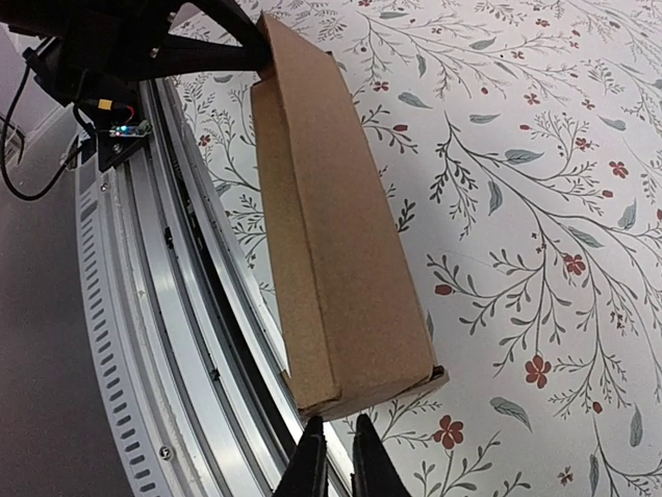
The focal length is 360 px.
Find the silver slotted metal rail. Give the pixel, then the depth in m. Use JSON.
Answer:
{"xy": [176, 342], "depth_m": 0.241}

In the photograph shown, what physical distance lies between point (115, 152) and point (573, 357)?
45.4cm

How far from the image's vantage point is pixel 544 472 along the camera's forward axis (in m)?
0.15

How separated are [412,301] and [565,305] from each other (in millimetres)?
120

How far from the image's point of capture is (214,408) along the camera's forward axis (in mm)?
215

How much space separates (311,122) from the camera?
0.14 m

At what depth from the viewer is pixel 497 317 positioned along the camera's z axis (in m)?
0.20

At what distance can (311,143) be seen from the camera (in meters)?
0.13

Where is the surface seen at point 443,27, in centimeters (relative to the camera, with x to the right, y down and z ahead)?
(11.7, -22.8, 30.6)

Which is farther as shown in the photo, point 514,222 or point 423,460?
point 514,222

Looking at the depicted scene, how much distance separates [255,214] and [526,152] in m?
0.21

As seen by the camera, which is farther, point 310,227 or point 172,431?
point 172,431

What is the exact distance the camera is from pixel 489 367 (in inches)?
7.29

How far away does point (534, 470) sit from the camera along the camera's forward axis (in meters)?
0.15

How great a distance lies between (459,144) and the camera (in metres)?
0.25

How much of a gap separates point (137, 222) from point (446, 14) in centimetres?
38.4

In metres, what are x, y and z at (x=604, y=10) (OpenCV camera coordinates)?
(0.333, -0.289, 0.274)

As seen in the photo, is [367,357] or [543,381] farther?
[543,381]
